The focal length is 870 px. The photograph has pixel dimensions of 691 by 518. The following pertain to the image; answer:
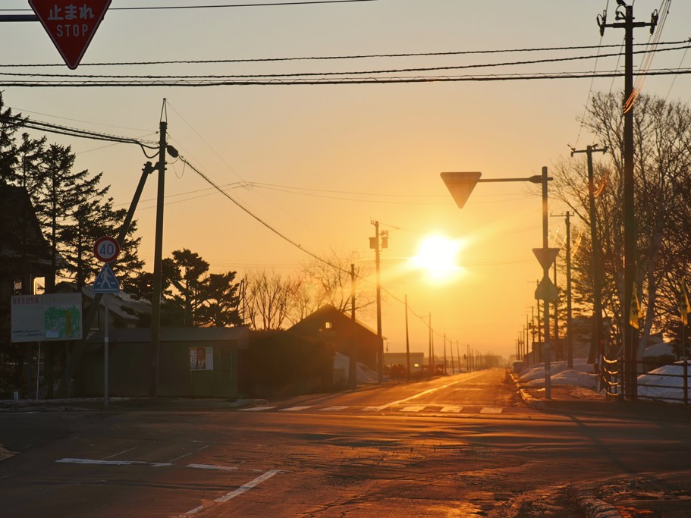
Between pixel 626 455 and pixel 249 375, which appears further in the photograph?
pixel 249 375

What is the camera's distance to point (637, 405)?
23528mm

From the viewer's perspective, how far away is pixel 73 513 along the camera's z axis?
27.4 ft

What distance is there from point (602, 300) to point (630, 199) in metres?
34.0

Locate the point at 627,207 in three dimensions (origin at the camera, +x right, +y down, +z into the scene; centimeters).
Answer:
(844, -154, 2596)

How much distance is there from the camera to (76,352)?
3543 centimetres

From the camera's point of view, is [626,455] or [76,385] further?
[76,385]

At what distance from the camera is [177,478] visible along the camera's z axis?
423 inches

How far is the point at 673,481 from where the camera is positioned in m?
9.88

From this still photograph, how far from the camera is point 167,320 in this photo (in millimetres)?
70405

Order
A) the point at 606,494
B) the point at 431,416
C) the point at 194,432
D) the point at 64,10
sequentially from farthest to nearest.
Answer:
the point at 431,416, the point at 194,432, the point at 64,10, the point at 606,494

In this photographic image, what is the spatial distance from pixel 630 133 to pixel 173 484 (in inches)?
810

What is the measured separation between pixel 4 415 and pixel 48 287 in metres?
35.1

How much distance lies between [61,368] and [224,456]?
155 feet

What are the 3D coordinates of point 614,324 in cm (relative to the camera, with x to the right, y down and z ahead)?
(2119, 513, 6830)

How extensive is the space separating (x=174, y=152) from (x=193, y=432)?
61.0 feet

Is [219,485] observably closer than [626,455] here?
Yes

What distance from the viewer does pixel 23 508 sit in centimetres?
868

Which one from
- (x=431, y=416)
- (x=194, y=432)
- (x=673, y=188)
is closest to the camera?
(x=194, y=432)

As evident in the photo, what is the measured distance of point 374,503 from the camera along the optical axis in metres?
9.09

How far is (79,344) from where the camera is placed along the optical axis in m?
35.8

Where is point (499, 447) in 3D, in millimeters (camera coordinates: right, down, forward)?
(2457, 3014, 13886)

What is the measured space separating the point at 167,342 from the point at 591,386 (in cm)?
2074
